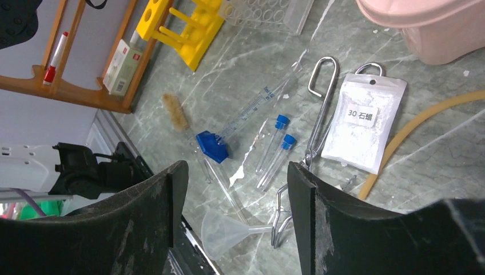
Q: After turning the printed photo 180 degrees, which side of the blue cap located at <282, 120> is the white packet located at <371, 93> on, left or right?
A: left
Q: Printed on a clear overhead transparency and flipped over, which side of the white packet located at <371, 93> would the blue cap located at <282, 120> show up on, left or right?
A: right
